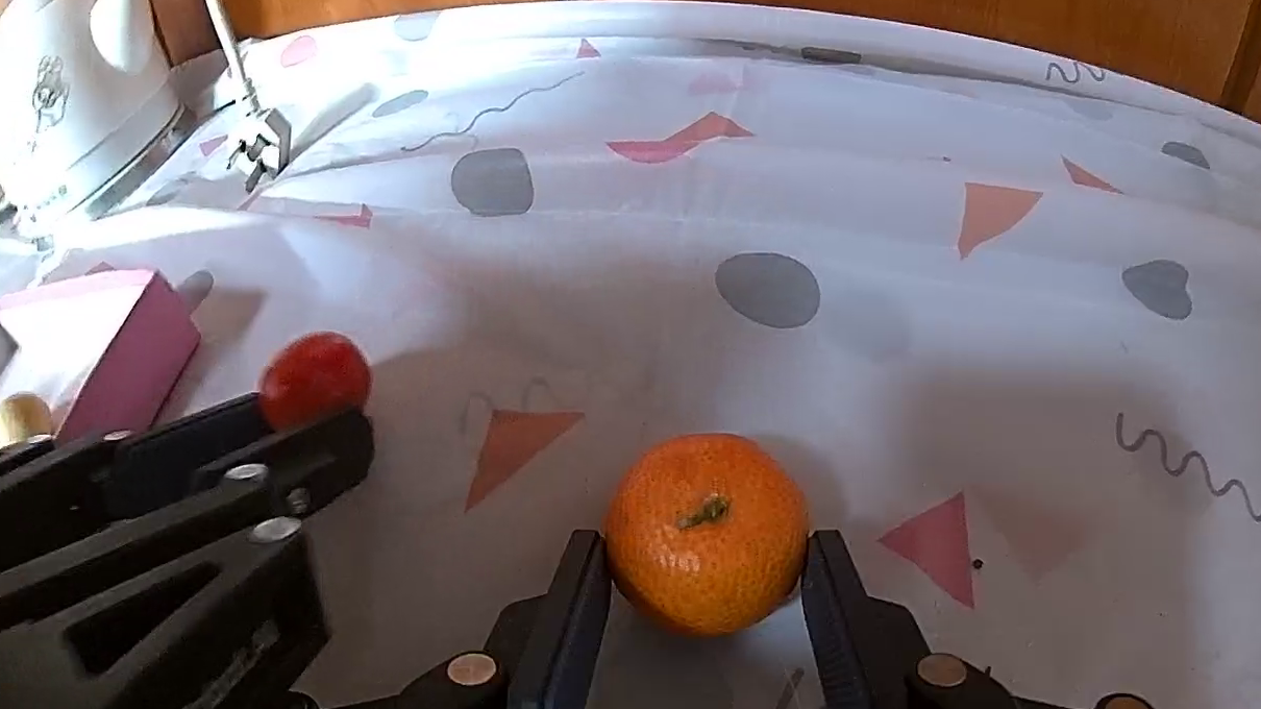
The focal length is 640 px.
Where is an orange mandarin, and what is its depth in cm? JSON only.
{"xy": [707, 546], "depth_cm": 10.6}
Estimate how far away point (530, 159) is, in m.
0.199
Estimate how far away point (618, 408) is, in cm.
16.1
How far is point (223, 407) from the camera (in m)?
0.124
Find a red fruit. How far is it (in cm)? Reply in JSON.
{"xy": [315, 381], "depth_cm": 13.6}
